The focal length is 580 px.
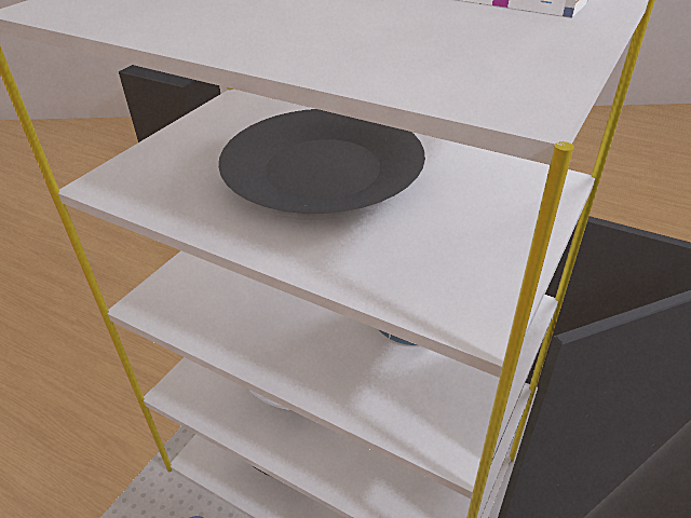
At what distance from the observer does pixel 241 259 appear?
0.448 metres

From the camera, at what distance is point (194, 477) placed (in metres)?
0.815

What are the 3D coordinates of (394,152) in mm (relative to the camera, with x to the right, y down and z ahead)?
(47, -101, 548)

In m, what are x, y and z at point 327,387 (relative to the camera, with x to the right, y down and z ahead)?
(-0.017, 0.122, 0.544)

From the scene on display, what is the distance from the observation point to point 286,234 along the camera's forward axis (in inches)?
18.53

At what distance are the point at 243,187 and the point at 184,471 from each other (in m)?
0.510

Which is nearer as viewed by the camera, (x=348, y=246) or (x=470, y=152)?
(x=348, y=246)

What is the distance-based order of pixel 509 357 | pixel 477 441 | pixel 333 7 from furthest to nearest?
pixel 477 441, pixel 333 7, pixel 509 357

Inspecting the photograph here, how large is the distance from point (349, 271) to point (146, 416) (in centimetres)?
45.1

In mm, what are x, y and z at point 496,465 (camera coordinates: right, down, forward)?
(170, 233, 649)

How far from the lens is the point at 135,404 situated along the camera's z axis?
1976mm

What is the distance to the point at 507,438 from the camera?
675mm

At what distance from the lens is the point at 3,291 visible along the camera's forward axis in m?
2.430

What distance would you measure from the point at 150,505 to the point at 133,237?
81.89 inches

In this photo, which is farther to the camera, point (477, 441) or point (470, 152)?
point (470, 152)

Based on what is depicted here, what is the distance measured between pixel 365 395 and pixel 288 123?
0.283 meters

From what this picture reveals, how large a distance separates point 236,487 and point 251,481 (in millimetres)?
20

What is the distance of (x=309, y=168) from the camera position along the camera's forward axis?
1.775ft

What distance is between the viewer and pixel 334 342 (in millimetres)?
588

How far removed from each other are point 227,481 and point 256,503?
5.5 centimetres

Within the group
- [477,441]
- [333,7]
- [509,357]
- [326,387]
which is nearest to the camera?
[509,357]

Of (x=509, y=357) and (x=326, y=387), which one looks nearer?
(x=509, y=357)

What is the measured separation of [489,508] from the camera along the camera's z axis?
771mm
